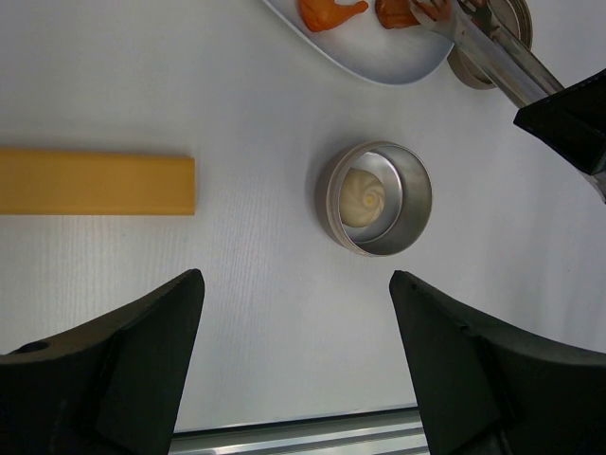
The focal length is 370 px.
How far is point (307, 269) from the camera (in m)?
0.397
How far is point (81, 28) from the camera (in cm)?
29.5
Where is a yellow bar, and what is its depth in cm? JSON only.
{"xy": [43, 182], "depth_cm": 28.0}
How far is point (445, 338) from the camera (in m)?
0.096
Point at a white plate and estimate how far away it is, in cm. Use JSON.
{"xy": [394, 57], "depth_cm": 38.3}
